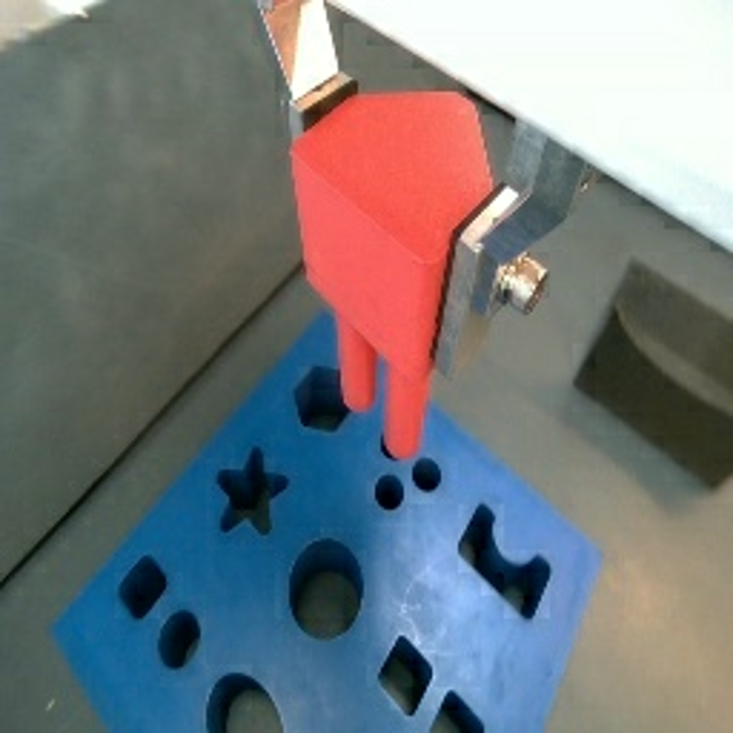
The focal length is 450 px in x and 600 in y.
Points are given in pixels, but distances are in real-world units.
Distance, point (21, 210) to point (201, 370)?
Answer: 5.9 inches
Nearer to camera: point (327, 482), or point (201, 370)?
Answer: Point (327, 482)
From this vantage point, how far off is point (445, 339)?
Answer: 5.2 inches
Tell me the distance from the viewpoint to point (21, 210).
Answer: 11.4 inches
